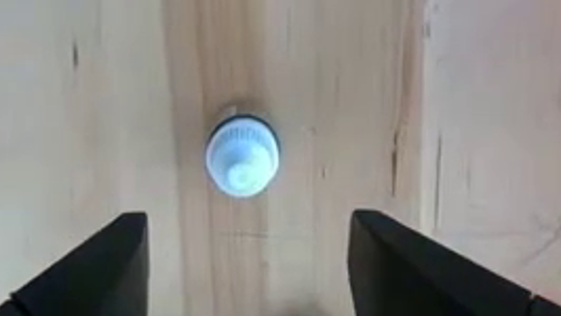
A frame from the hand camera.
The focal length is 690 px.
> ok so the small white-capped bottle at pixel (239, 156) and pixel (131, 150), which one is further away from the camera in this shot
Pixel (131, 150).
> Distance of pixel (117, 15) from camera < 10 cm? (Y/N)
N.
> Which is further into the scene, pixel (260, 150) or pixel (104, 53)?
Pixel (104, 53).
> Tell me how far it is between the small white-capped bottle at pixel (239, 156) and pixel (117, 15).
6.2 cm.
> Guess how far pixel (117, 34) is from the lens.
19.2 cm.
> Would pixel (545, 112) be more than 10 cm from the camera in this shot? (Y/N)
Y.
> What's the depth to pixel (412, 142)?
20.1 cm.
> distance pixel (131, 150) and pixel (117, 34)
3.4 cm.
